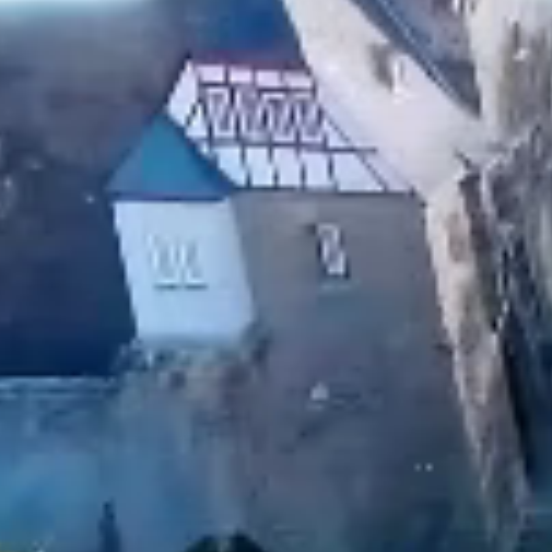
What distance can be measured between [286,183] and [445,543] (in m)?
0.12

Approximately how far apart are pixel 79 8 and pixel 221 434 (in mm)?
126

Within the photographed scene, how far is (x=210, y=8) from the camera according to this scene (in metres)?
0.39

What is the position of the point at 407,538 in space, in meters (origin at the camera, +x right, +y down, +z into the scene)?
(0.041, 0.082, 0.408)

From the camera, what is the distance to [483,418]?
428mm

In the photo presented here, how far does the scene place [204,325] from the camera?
378mm

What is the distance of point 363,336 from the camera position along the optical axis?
406 mm

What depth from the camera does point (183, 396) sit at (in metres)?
0.37

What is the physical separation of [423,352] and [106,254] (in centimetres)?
11.2

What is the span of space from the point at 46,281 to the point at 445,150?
0.477ft

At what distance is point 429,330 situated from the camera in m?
0.42

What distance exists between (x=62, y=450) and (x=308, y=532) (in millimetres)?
83

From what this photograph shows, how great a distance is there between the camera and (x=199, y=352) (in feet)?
1.23

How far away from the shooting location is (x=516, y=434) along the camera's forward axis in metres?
0.43

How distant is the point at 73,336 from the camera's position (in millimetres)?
356

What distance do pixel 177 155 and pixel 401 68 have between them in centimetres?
8.7

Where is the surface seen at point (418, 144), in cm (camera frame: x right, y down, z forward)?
(4.5, -4.1, 42.5)

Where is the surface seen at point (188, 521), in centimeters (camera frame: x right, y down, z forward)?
(-2.5, 7.0, 36.8)
